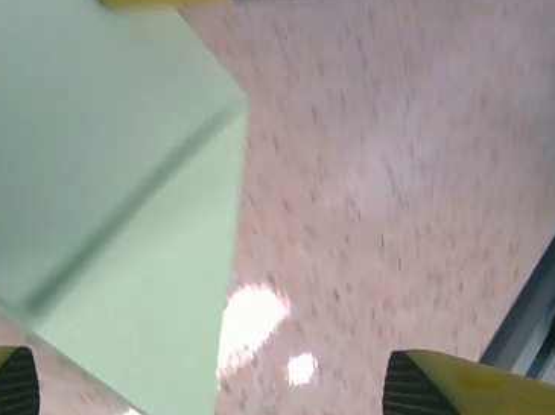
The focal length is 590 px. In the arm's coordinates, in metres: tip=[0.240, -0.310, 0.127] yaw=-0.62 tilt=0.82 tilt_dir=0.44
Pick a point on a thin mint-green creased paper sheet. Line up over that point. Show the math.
Thin mint-green creased paper sheet: at (47, 139)
Going straight down, the gripper lands at: (70, 337)
Offset right in the picture ≈ -0.012 m
Offset up in the picture ≈ 0.055 m
Picture right, in the arm's axes = (cos(yaw), sin(yaw)) = (cos(-0.62), sin(-0.62)) = (0.814, -0.581)
Picture up, in the arm's axes = (-sin(yaw), cos(yaw)) = (0.581, 0.814)
Move = offset right × picture right + offset up × picture up = -0.012 × (0.814, -0.581) + 0.055 × (0.581, 0.814) = (0.022, 0.052) m
Goal = tip + move = (0.240, -0.310) + (0.022, 0.052) = (0.262, -0.258) m
Length of the move = √(0.022² + 0.052²) = 0.056 m
Lined up before the move (within 0.02 m)? 0.056 ≥ 0.02, so no
